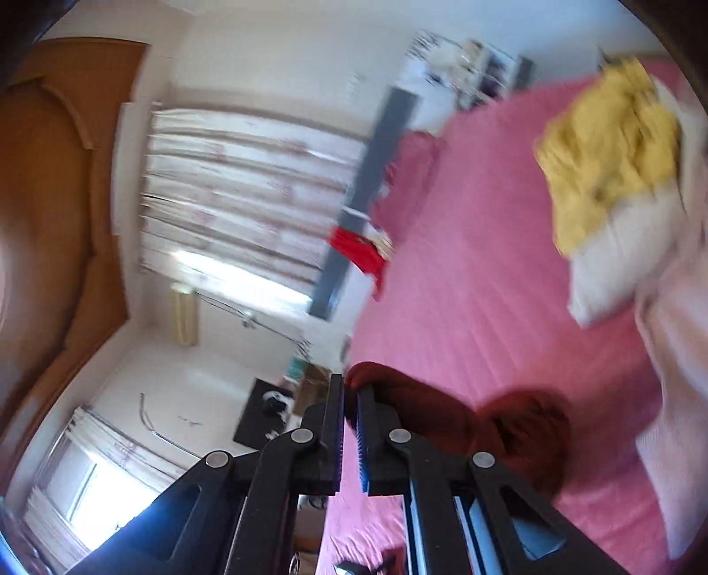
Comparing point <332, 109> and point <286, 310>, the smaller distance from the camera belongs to point <332, 109>.
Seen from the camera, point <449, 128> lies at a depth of 1.23 meters.
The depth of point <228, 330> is 2.82 meters.
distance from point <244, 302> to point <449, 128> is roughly 2.26 meters
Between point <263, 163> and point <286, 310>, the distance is 1.31 meters.
